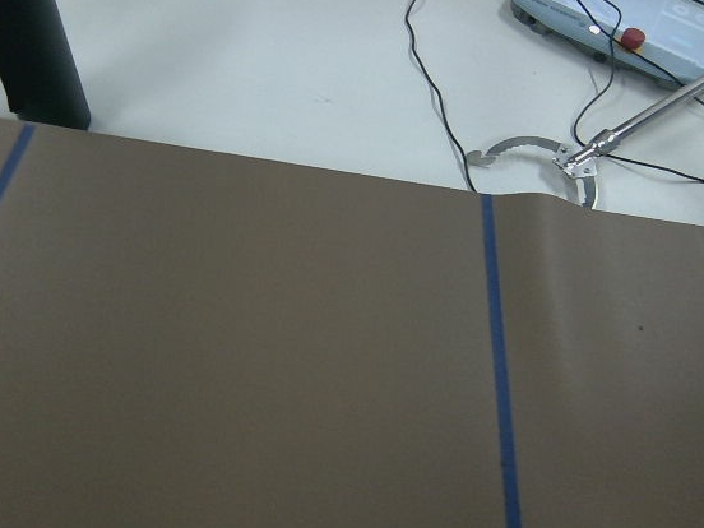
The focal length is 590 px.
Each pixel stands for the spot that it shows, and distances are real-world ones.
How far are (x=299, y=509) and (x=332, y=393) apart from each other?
0.078 m

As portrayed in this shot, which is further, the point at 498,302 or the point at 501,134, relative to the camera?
the point at 501,134

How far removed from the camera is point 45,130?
495mm

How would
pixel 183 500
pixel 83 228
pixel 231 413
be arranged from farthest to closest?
pixel 83 228 → pixel 231 413 → pixel 183 500

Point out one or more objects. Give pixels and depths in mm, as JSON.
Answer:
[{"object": "black bottle", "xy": [26, 37], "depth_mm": 511}]

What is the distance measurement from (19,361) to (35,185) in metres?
0.149

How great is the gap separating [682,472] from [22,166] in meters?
0.551

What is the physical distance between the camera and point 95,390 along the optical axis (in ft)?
1.287

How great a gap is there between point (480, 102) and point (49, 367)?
22.92 inches

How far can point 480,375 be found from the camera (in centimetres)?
43.9

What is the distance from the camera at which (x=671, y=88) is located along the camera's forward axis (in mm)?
801

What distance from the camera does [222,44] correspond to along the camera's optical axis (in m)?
0.740

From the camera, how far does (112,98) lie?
667 millimetres

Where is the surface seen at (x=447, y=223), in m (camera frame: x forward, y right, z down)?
(0.507, 0.081, -0.034)

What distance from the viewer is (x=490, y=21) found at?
84.3cm

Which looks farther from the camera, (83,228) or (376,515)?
(83,228)

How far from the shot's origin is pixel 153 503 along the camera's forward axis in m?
0.363

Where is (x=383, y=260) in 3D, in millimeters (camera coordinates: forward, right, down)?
(479, 25, -3)
